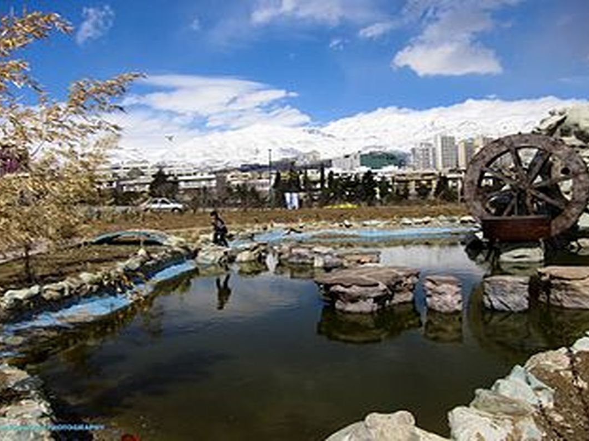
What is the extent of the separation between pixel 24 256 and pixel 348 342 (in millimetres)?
8312

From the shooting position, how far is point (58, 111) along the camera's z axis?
4434 mm

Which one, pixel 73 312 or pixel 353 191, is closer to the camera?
pixel 73 312

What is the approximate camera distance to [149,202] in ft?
108

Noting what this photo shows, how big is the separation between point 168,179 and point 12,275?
157 feet

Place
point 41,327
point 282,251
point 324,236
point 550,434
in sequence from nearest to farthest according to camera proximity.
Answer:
point 550,434
point 41,327
point 282,251
point 324,236

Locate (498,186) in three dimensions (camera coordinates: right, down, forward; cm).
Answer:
(931, -155, 2384)

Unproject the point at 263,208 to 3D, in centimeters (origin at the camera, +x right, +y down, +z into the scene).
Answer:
(-231, -91, 3851)

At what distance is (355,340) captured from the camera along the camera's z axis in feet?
25.6

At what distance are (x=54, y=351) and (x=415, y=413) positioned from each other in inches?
209

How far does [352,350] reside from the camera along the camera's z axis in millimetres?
7327

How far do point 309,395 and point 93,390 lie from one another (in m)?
2.55

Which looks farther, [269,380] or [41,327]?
[41,327]

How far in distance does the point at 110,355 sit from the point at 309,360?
9.39 feet

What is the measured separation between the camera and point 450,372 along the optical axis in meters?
6.36

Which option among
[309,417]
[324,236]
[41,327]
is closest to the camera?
[309,417]

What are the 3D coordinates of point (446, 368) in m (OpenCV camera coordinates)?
(1.89, 1.85, 6.50)

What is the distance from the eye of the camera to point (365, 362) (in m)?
6.83

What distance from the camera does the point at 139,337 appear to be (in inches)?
329

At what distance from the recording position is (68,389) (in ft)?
20.4

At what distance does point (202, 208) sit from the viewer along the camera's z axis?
3835cm

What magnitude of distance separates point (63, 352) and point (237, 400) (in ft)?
11.0

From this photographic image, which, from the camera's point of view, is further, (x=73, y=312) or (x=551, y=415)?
(x=73, y=312)
